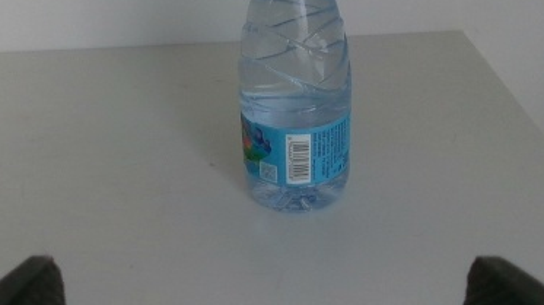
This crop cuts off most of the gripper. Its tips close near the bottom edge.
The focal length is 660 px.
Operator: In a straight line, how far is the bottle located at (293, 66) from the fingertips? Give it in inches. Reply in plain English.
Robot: Measured at the fingertips, my distance to the bottle located at (293, 66) is 9.7 inches.
